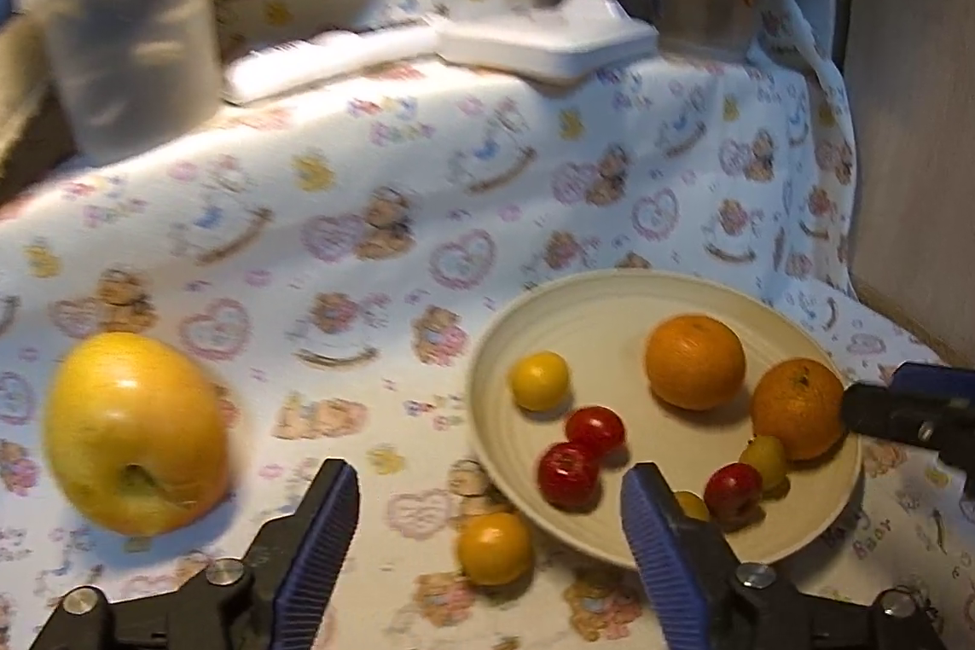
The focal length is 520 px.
How far would I have to move to get from the big yellow apple at (135, 436) to the red tomato at (565, 474) in a straight line? -> Around 171 mm, point to point.
Width across the red tomato at (565, 474), please. -> I'd put it at 25 mm.
Where along the depth axis is the red tomato at (565, 474), counting from the camera? -> Around 202 mm.
